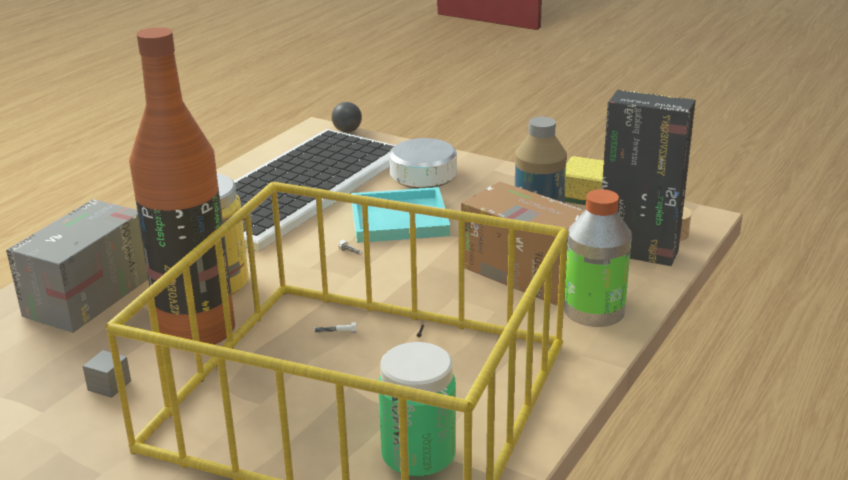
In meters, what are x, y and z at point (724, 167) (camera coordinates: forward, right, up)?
(3.198, 0.906, 0.219)

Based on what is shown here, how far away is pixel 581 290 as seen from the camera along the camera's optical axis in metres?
1.03

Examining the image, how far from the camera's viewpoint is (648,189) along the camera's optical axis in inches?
43.66

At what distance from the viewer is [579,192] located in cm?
126.5

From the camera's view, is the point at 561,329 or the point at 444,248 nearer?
the point at 561,329

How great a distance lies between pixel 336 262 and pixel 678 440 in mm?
1164

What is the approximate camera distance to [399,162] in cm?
131.1

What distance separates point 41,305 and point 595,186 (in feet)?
2.06

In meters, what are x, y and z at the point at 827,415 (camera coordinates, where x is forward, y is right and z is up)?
(2.148, 0.818, -0.356)

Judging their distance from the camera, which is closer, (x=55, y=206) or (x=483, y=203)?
(x=483, y=203)

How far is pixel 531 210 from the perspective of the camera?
1.09 metres

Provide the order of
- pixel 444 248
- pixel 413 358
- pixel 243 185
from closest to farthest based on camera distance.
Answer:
pixel 413 358 → pixel 444 248 → pixel 243 185

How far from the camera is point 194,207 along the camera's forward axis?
0.95 meters

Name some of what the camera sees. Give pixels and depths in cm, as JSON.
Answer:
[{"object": "jar", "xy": [422, 419], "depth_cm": 81.8}, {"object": "cube", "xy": [104, 374], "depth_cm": 94.0}]

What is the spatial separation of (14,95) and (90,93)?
0.27 metres

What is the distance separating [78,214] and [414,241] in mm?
360

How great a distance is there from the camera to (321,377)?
2.502 feet

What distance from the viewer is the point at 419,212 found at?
0.99 m
